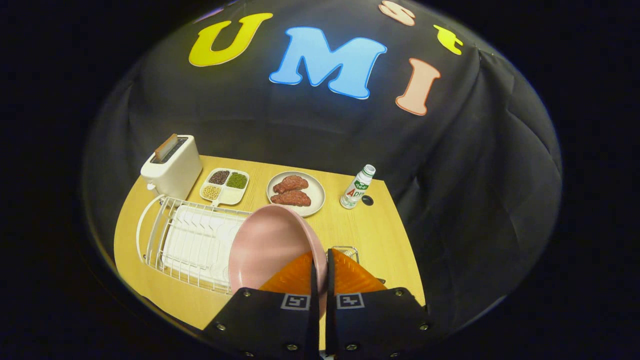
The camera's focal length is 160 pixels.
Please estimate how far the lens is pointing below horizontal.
43°.
